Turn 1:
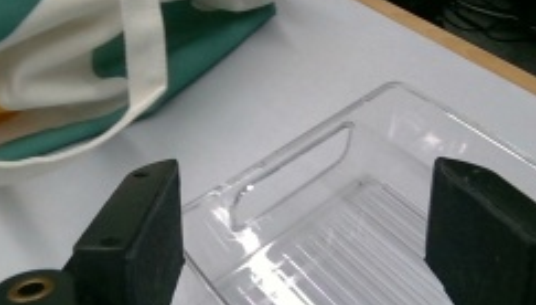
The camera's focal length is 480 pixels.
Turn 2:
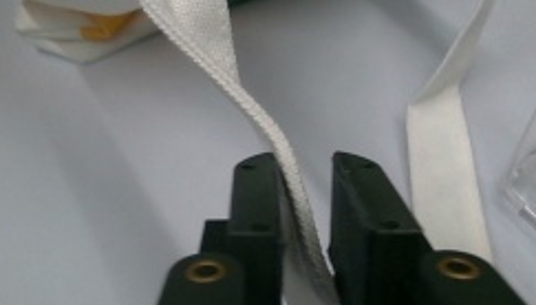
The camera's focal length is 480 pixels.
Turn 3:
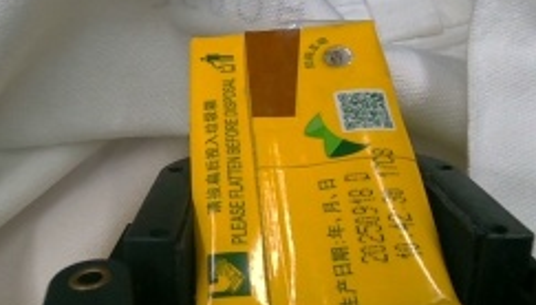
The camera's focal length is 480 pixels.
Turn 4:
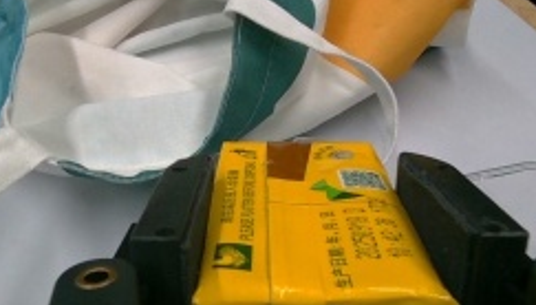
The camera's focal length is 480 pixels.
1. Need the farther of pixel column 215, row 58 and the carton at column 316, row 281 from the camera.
Pixel column 215, row 58 is farther.
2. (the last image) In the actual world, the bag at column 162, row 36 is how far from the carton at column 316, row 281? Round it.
0.33 m
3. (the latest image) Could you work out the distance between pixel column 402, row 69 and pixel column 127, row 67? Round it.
Close to 0.17 m.
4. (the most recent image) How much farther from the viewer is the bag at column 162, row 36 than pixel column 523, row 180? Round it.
By about 0.08 m.
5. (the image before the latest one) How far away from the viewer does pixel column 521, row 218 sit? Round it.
I'd estimate 0.10 m.
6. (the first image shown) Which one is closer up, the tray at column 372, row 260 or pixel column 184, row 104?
The tray at column 372, row 260, it seems.
